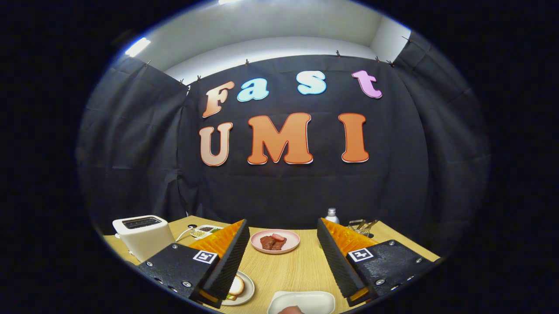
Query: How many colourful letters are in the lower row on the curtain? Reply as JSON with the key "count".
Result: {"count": 3}
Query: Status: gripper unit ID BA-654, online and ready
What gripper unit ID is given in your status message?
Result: BA-654
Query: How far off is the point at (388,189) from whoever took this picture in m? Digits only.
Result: 0.648
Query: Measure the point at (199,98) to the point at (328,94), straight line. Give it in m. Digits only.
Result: 1.107
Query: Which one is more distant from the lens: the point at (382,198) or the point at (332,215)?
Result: point at (382,198)
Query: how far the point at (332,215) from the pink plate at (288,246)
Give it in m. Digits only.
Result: 0.219
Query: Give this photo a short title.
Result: Gripper over a food table
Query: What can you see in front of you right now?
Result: I see a wooden table with plates of food and a white appliance, my two gripper fingers reaching over it, and a black curtain behind with colourful letters on it.
